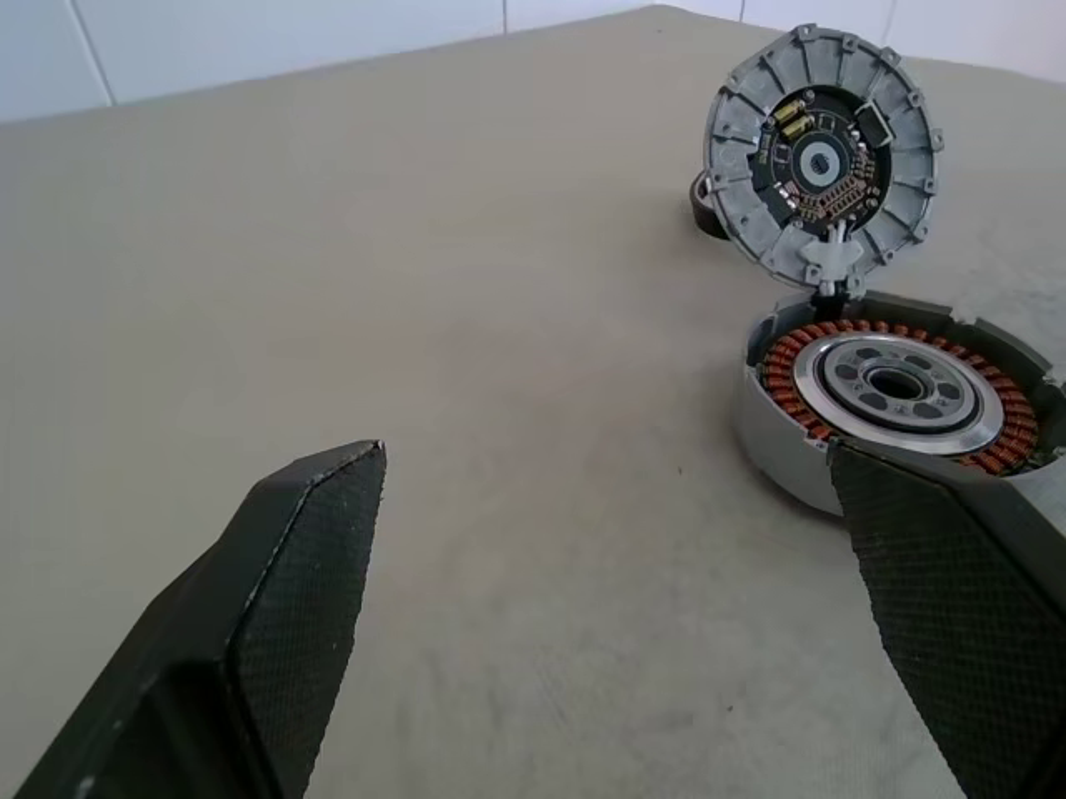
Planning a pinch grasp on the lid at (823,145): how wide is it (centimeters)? 8.5 centimeters
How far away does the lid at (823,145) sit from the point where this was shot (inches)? 9.1 inches
